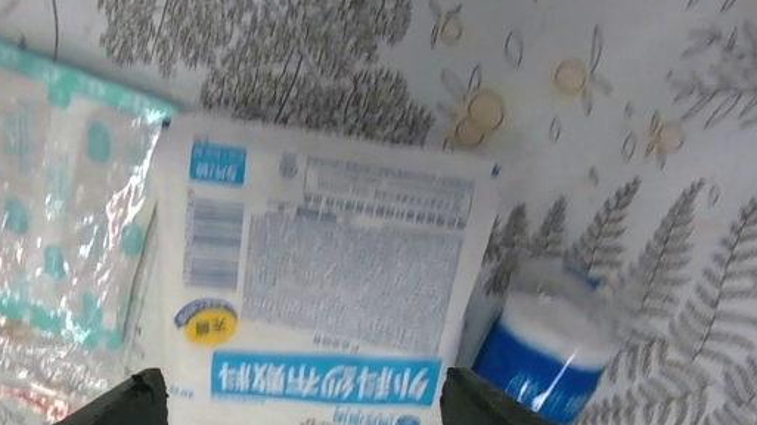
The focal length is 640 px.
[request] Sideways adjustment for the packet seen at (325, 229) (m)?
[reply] Right: 0.006 m.
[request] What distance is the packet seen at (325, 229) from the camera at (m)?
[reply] 0.185 m.
